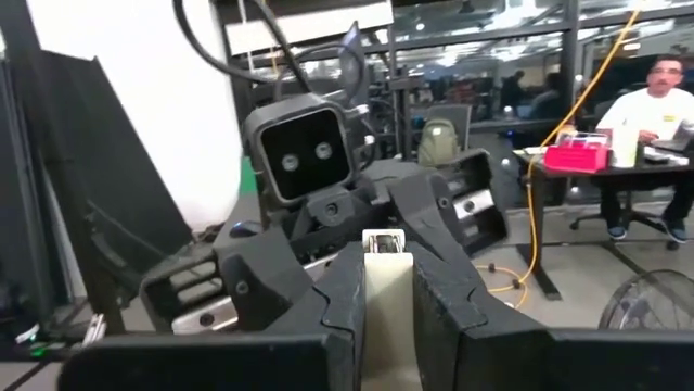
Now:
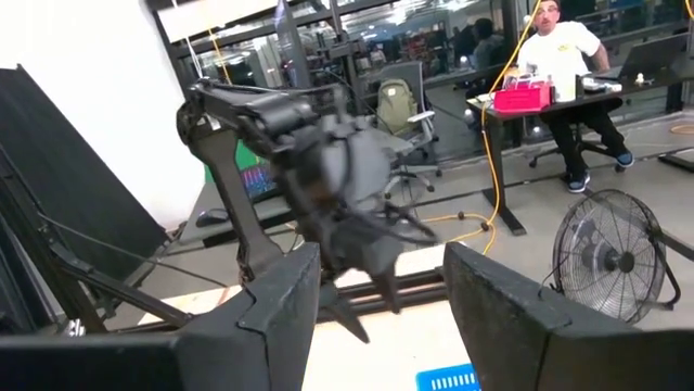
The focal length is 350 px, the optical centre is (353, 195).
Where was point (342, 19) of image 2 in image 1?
[396, 54]
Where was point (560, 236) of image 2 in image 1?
[609, 312]
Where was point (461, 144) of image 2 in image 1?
[502, 194]
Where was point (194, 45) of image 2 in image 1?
[254, 59]
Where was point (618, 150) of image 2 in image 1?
[673, 226]
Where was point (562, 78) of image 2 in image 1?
[624, 144]
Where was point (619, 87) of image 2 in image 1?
[685, 161]
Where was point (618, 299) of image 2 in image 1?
out of view
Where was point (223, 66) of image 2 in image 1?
[277, 83]
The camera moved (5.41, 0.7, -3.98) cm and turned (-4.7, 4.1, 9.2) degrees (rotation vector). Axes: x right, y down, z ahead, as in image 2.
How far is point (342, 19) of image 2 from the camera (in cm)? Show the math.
Match in image 1: (396, 54)
Lens distortion: small
Corrected for the turn = (396, 54) rotated by (4.7, -4.1, -9.2) degrees = (346, 17)
Parallax in x = 346 - 342 = 4 px, too small to triangulate
Depth ≈ 349.7 cm
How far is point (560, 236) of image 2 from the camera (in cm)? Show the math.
Match in image 1: (609, 312)
Lens distortion: small
Corrected for the turn = (609, 312) rotated by (4.7, -4.1, -9.2) degrees = (580, 239)
Parallax in x = 580 - 560 = 20 px
Pixels from centre = 580 - 353 = 227 px
Depth = (focal length * move right - pixels from centre * move ahead) / parallax = (350 * 5.41 - 227 * (-3.98)) / 20 = (1893.5 - (-903.46)) / 20 = 2796.96 / 20 = 139.8 cm
